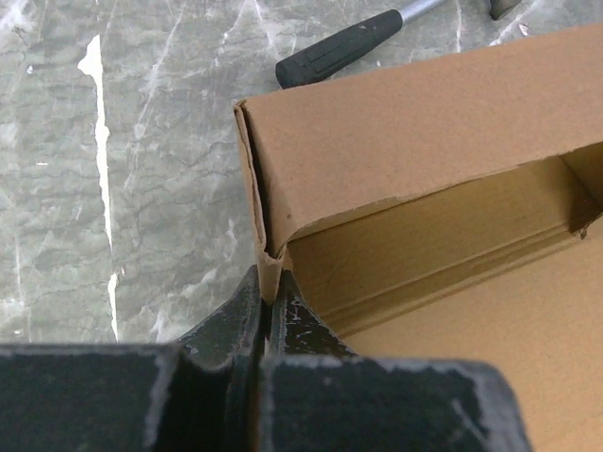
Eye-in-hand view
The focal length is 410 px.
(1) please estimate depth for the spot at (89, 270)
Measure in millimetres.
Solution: 171 millimetres from the camera.
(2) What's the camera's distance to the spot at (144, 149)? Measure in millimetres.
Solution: Roughly 187 millimetres.
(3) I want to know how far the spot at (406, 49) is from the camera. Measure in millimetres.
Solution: It's about 239 millimetres away.
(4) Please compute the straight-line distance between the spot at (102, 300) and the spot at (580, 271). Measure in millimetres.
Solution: Best guess: 227 millimetres.
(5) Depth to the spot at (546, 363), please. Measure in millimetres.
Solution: The spot at (546, 363) sits about 197 millimetres away.
